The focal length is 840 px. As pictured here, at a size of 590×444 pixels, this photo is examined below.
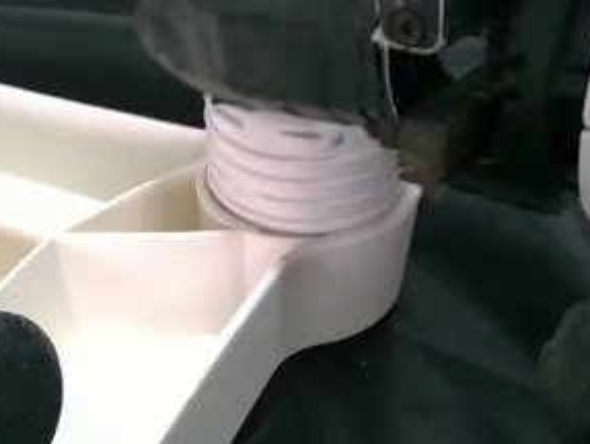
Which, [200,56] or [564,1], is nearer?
[564,1]

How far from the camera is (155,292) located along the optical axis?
193mm

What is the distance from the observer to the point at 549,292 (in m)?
0.24

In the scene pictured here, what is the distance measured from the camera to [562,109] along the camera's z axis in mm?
129

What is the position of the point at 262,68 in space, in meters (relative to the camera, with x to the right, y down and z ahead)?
(-0.006, -0.028, 0.158)

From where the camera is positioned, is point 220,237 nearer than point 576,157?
No

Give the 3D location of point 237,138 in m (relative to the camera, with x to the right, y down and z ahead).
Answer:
(-0.012, -0.017, 0.179)

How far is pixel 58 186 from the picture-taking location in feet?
0.76

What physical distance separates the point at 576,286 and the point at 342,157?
9.9 cm

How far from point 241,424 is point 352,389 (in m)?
0.03

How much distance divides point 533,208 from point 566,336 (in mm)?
50

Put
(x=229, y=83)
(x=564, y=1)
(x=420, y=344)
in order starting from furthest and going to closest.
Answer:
(x=420, y=344)
(x=229, y=83)
(x=564, y=1)

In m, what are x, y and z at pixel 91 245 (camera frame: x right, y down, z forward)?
(-0.046, 0.005, 0.187)

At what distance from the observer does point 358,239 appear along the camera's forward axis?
7.58 inches

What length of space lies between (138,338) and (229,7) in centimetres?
8.2

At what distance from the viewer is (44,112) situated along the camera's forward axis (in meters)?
0.23

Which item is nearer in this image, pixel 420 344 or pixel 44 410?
pixel 44 410

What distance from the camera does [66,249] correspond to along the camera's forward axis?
0.19 metres

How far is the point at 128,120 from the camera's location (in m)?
0.22

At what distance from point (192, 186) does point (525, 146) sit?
0.10 m

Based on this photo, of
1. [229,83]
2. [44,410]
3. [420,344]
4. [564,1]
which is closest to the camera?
[44,410]

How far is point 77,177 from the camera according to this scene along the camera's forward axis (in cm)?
23.0

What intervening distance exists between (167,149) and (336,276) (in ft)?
0.19
